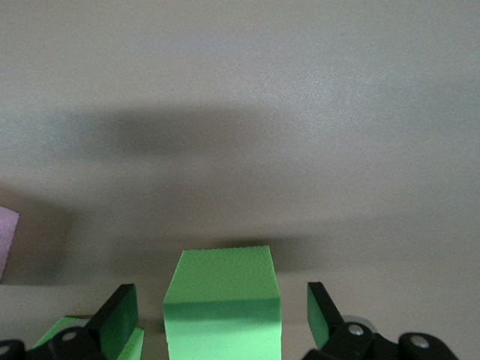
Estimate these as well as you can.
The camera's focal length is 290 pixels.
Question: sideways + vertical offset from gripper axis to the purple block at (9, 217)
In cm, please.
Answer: 14.1 centimeters left, 3.3 centimeters up

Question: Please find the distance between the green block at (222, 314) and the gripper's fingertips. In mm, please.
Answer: 23 millimeters

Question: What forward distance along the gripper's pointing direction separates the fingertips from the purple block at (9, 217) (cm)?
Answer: 3.0 centimeters

